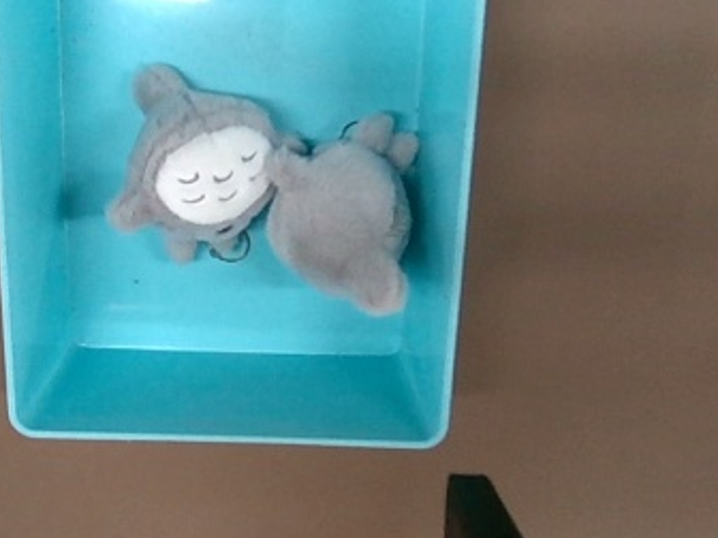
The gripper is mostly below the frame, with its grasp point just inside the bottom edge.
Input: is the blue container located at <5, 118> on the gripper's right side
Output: no
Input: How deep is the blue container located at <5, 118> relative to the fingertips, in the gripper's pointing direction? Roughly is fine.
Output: about 0.27 metres
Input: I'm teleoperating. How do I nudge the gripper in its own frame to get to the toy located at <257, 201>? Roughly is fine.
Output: right 0.01 metres, up 0.04 metres, forward 0.31 metres
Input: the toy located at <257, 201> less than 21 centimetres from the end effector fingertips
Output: no
